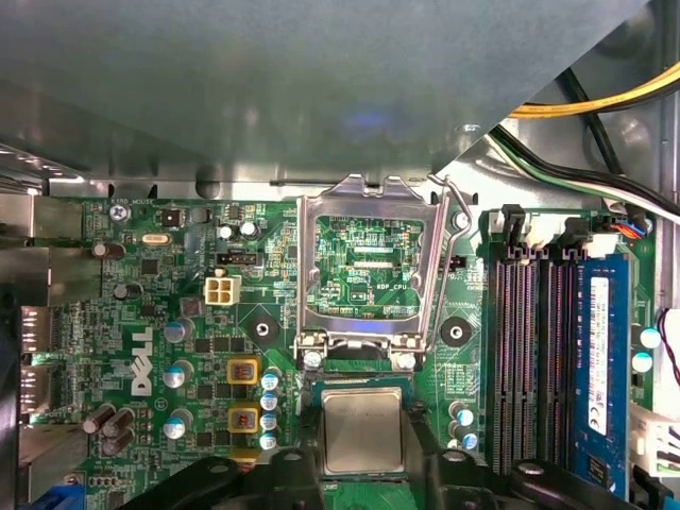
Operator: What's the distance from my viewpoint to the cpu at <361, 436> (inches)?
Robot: 6 in
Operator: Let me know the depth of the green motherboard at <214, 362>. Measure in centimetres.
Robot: 16 cm
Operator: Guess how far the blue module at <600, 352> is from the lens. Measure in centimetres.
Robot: 14 cm
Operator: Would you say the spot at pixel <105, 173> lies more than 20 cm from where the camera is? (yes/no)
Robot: no
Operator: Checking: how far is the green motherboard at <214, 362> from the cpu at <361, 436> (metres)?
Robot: 0.06 m
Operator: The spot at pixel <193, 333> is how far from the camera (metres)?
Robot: 0.16 m
